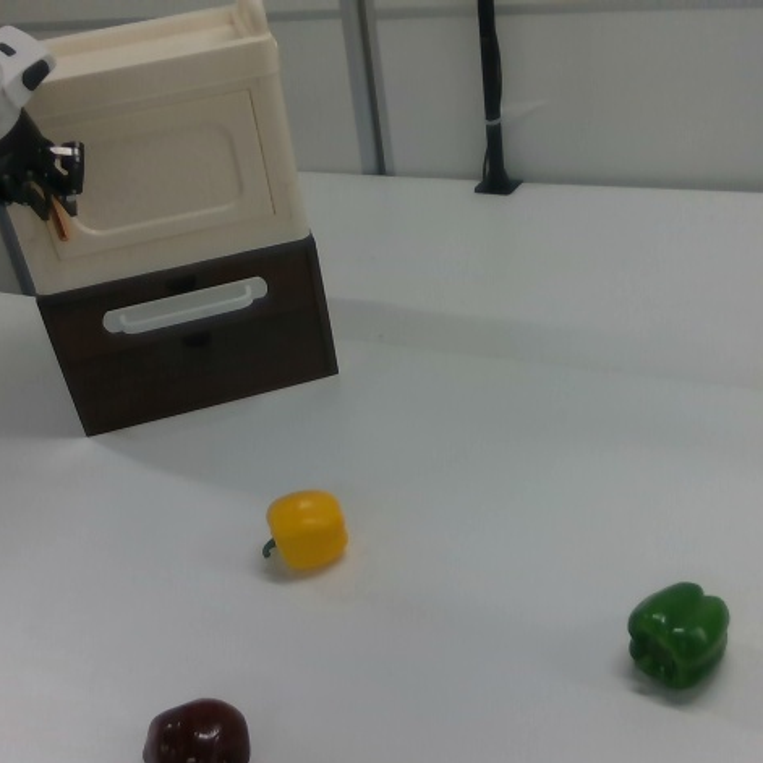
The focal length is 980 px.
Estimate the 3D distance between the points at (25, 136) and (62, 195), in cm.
11.2
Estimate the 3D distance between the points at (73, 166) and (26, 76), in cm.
11.7
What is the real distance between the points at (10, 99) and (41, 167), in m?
0.113
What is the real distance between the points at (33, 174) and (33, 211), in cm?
9.2
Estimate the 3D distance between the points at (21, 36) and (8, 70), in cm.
5.1
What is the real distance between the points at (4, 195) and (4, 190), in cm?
1.0
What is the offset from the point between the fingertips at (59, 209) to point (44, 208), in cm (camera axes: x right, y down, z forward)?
-1.5, -0.1, -0.4
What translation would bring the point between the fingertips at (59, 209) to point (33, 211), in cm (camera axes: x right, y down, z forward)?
-2.4, 0.5, -1.6
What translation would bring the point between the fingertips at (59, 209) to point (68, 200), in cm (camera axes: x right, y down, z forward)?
2.0, -0.6, -2.8
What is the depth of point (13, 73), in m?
0.929
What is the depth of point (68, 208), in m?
1.113
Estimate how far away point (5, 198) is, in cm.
107.9
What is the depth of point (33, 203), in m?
1.098
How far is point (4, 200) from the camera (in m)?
1.080
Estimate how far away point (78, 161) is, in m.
1.035
